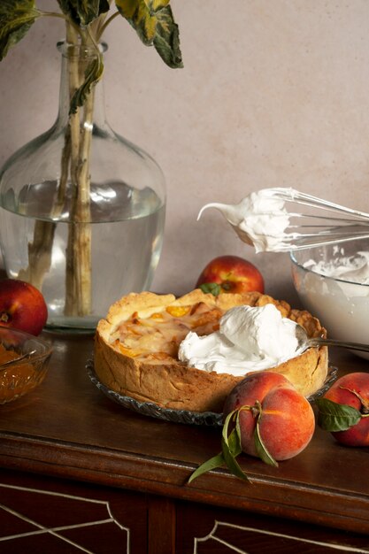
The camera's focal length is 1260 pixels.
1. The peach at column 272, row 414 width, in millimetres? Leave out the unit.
75
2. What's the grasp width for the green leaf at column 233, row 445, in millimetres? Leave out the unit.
15
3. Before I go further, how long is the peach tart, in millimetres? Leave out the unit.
211
